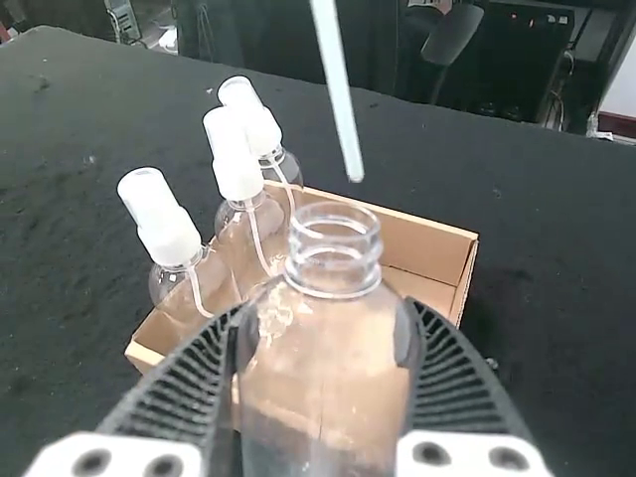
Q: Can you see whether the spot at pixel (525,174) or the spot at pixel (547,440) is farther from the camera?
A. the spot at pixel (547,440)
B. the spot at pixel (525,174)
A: B
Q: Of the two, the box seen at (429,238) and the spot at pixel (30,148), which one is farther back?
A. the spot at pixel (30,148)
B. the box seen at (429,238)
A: A
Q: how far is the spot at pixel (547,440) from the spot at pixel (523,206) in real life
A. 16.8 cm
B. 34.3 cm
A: A
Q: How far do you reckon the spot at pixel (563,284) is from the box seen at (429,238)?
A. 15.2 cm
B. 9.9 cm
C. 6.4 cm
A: B
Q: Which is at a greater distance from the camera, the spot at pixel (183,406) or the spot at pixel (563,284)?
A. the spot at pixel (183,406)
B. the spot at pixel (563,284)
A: B
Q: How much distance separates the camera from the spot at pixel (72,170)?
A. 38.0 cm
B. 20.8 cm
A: A
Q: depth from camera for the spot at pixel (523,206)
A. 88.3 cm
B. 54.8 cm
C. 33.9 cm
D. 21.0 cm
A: C
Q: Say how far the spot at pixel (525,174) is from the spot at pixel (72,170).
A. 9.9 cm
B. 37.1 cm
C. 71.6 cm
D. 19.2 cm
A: B
